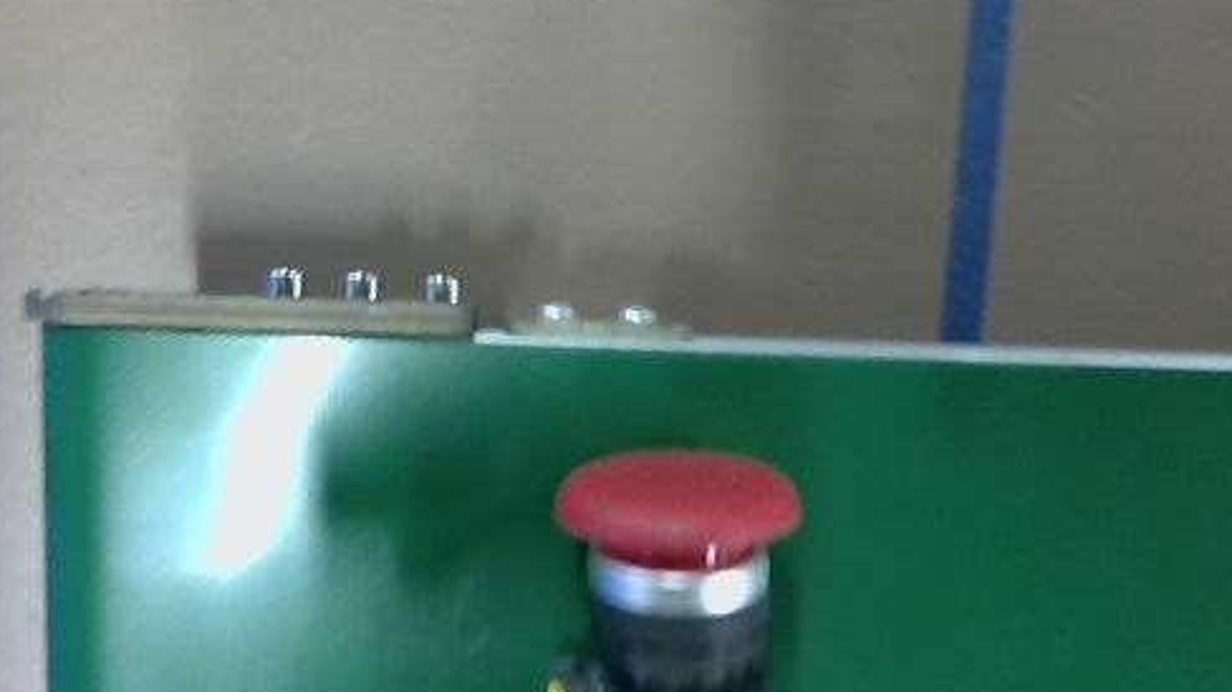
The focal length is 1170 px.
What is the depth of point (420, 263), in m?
0.276
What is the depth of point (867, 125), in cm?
27.3
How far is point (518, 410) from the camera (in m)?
0.210
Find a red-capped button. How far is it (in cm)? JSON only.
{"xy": [652, 508], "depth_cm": 20.4}
